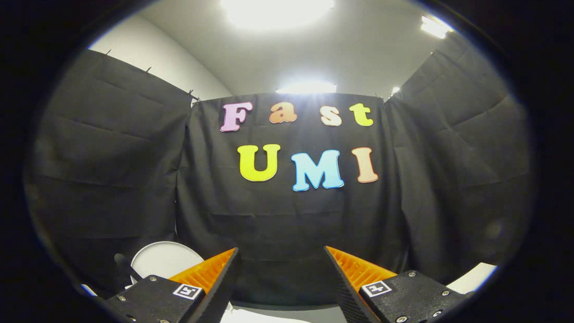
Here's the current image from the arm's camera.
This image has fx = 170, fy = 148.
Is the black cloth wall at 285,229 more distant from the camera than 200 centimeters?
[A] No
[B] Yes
A
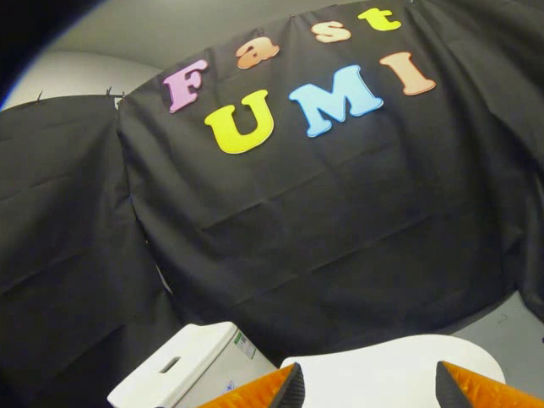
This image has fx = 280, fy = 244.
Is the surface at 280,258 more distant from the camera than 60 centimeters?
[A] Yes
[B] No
A
